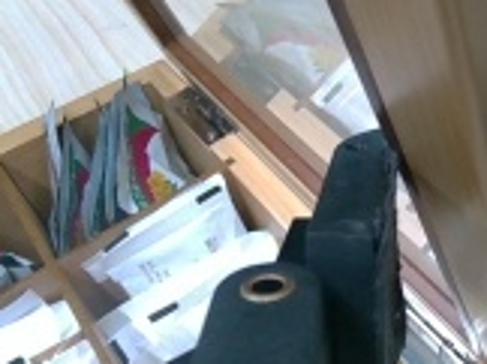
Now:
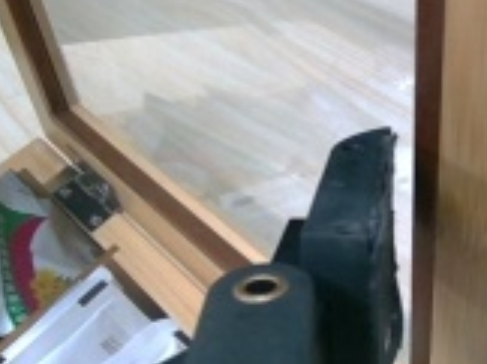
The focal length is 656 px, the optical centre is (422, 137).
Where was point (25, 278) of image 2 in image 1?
[143, 174]
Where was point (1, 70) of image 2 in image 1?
[98, 6]
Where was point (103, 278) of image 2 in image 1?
[218, 184]
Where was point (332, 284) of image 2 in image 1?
on the gripper
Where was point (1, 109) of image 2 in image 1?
[95, 39]
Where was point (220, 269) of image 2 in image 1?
hidden
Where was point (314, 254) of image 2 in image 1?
on the gripper
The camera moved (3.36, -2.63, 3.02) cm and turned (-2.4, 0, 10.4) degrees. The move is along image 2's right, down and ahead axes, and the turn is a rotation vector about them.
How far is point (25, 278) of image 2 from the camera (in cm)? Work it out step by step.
Same point in image 1: (143, 174)
Lens distortion: small
Without the rotation = (143, 174) rotated by (2.4, 0, -10.4) degrees = (153, 196)
Shift in x = 153 − 25 = 128 px
Pixels from centre = 153 − 422 = -269 px
Depth = (focal length × move right − pixels from centre × move ahead) ÷ shift = (656 × 3.36 − (-269) × 3.02) ÷ 128 = (2204.16 − (-812.38)) ÷ 128 = 3016.54 ÷ 128 = 23.6 cm
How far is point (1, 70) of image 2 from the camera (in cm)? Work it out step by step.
Same point in image 1: (98, 6)
Lens distortion: small
Without the rotation = (98, 6) rotated by (2.4, 0, -10.4) degrees = (75, 39)
Shift in x = 75 − 1 = 74 px
Pixels from centre = 75 − 422 = -347 px
Depth = (focal length × move right − pixels from centre × move ahead) ÷ shift = (656 × 3.36 − (-347) × 3.02) ÷ 74 = (2204.16 − (-1047.94)) ÷ 74 = 3252.1 ÷ 74 = 43.9 cm
